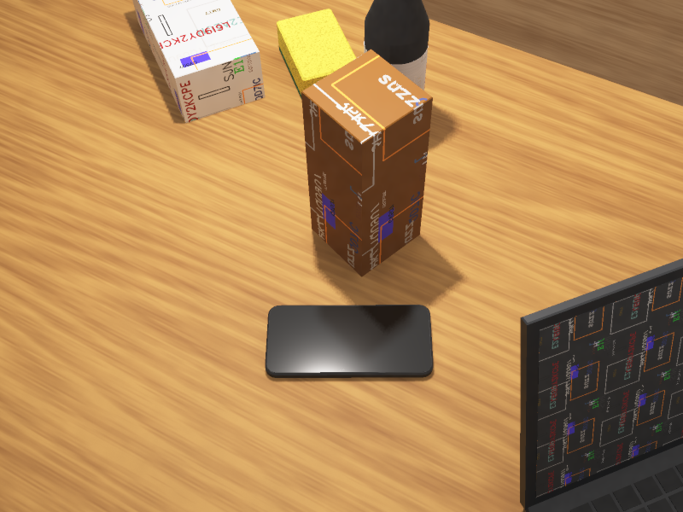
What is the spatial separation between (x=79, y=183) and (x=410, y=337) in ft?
1.224

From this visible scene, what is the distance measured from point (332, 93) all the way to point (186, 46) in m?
0.270

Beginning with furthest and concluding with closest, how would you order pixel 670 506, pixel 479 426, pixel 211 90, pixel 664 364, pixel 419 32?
pixel 211 90, pixel 419 32, pixel 479 426, pixel 670 506, pixel 664 364

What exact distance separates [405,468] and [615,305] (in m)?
0.233

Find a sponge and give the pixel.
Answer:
(312,47)

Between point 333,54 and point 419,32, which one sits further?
point 333,54

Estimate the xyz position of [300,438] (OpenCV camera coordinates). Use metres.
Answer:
(-0.034, 0.151, 0.727)

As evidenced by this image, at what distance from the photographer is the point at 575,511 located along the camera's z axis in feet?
2.215

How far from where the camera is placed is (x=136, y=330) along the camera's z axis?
2.583 ft

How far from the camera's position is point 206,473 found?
2.334ft

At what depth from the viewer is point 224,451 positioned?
721 millimetres

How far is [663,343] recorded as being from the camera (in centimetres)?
61.6

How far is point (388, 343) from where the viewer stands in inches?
30.16

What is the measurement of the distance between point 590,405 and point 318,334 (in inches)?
9.76

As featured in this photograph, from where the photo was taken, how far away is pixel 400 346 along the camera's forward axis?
76.5cm

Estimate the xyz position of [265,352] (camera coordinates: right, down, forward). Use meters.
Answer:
(-0.066, 0.084, 0.765)

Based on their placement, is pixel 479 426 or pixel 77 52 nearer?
pixel 479 426

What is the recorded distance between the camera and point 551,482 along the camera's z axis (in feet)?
2.194
